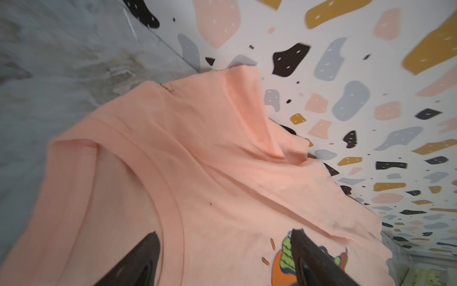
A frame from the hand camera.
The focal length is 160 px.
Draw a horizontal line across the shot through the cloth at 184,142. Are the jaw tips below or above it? below
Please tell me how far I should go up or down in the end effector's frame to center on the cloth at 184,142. 2.0 centimeters up
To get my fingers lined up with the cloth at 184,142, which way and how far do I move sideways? 4.0 centimeters to the left
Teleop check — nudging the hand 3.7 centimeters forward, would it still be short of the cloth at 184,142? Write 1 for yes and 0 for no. 1
